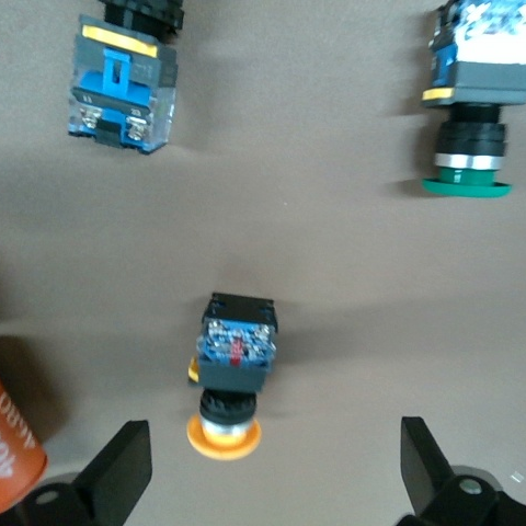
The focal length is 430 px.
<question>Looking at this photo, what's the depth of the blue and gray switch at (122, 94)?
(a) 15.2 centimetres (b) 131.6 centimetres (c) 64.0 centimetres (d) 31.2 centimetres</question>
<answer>a</answer>
